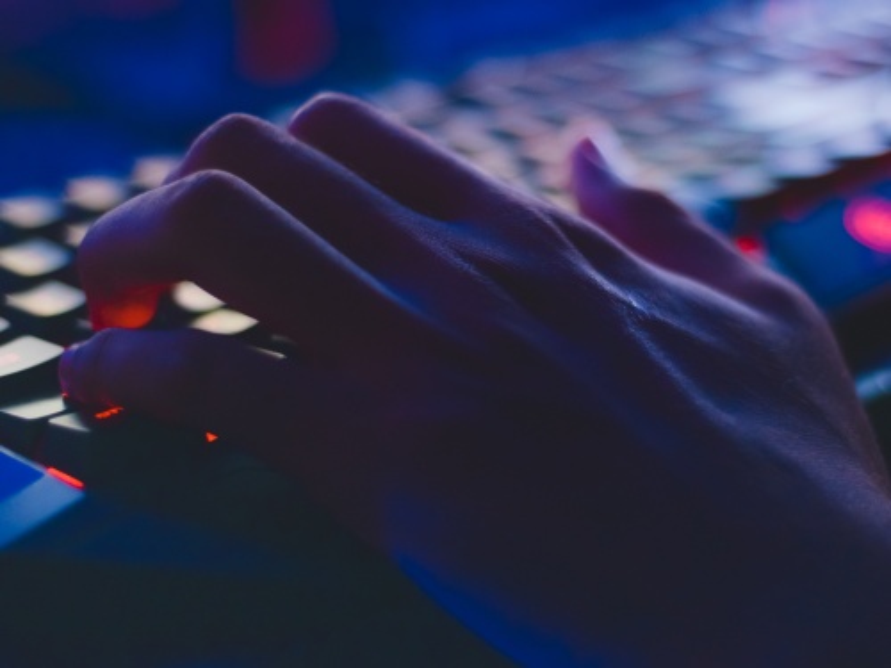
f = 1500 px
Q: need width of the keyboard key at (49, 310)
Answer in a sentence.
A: The keyboard key at (49, 310) is roughly 0.015 metres across.
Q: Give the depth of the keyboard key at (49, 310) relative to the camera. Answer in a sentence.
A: The camera's distance to the keyboard key at (49, 310) comes out to 0.307 metres.
